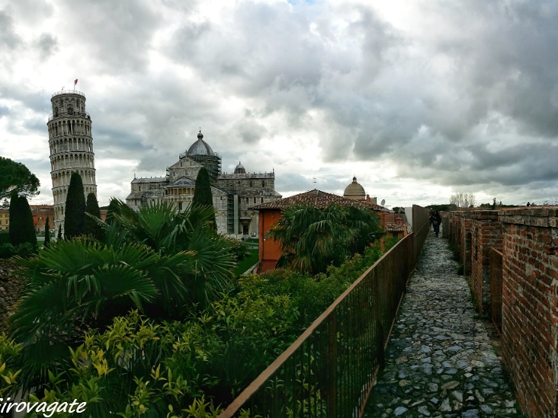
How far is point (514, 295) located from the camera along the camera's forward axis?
13.9ft

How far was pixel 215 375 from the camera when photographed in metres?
3.21

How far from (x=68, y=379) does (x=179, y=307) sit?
1.93m

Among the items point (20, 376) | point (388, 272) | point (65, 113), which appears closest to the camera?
point (20, 376)

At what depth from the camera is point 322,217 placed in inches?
465

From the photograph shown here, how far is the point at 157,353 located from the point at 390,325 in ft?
11.5

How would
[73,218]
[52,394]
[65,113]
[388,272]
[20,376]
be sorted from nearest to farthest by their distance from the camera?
[52,394] → [20,376] → [388,272] → [73,218] → [65,113]

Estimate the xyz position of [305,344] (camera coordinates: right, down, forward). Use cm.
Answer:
(15, 79, 233)

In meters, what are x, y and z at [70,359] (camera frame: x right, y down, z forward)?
(-2.09, 1.51, 3.98)

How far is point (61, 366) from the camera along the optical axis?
4033 millimetres

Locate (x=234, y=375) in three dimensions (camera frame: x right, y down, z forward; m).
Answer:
(-0.36, 1.35, 3.24)

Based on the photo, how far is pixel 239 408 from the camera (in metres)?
1.48

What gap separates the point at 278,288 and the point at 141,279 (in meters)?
2.12

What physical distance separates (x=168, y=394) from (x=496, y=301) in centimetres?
521

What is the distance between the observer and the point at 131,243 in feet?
17.2

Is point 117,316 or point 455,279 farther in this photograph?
point 455,279

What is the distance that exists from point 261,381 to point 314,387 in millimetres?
1000

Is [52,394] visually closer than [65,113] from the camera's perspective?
Yes

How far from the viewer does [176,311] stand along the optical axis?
5388 millimetres

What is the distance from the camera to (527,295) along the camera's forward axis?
3648 mm

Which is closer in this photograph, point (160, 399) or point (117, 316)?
point (160, 399)

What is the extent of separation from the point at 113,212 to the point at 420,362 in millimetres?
5017

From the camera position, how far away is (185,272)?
529 cm
